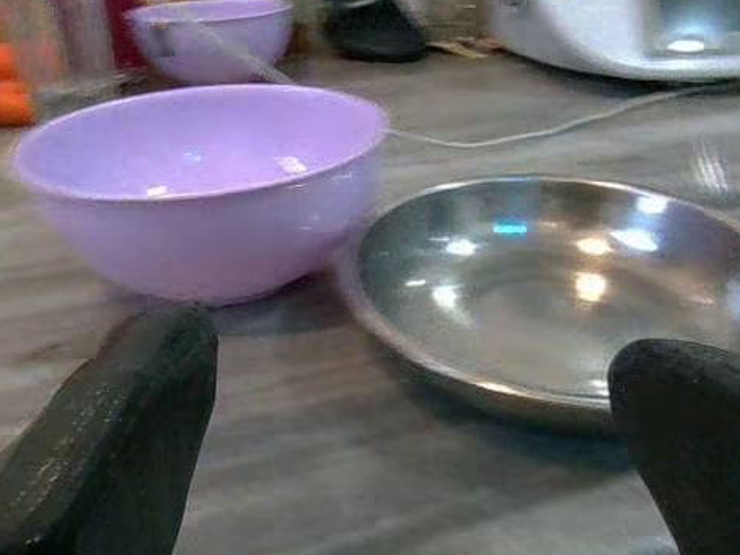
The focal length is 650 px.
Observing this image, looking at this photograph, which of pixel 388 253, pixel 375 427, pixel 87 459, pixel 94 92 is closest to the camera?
pixel 87 459

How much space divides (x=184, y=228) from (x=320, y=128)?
10.5 cm

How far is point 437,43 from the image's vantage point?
680 millimetres

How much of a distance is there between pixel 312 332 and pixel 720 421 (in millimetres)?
172

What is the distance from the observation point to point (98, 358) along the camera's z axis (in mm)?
79

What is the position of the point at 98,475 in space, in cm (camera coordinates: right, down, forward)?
(-2.6, 1.9, 6.1)

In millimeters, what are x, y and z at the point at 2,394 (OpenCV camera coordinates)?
(-122, 39, 213)

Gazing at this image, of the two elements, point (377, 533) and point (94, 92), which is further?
point (94, 92)

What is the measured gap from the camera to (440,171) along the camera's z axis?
38.1 cm

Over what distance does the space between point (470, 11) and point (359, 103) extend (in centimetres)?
49.6

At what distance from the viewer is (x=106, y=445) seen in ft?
0.207

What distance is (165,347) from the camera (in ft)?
0.269

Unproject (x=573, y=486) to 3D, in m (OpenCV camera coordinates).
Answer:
(0.055, 0.056, 0.169)

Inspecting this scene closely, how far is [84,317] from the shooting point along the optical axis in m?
0.253

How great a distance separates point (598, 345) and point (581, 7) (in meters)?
0.377

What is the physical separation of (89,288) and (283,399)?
118 mm

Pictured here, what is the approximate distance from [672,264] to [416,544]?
157 millimetres

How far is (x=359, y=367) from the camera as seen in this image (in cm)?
21.7

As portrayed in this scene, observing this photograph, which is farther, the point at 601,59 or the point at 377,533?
the point at 601,59

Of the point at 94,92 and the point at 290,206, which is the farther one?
the point at 94,92

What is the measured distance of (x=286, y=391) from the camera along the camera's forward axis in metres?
0.208

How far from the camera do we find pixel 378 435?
189 millimetres

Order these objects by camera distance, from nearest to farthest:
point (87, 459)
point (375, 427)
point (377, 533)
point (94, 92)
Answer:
point (87, 459) < point (377, 533) < point (375, 427) < point (94, 92)
